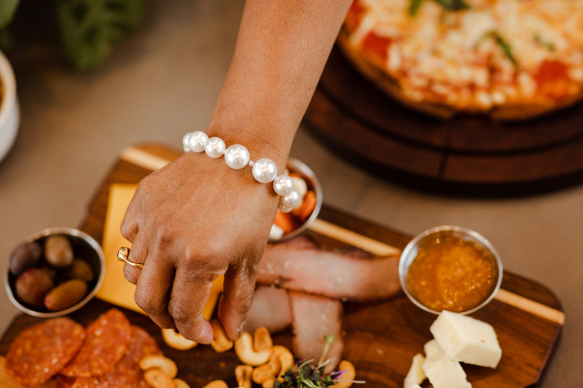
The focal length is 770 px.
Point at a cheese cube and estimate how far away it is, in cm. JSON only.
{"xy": [466, 339], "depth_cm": 44.6}
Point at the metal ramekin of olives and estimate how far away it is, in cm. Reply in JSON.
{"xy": [55, 271], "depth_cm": 49.8}
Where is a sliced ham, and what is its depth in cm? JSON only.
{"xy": [328, 271], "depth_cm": 49.7}
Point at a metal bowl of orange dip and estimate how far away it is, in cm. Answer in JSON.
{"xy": [449, 270], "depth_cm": 48.0}
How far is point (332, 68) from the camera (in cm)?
60.3
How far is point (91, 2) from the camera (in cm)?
65.0
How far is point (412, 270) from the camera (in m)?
0.49
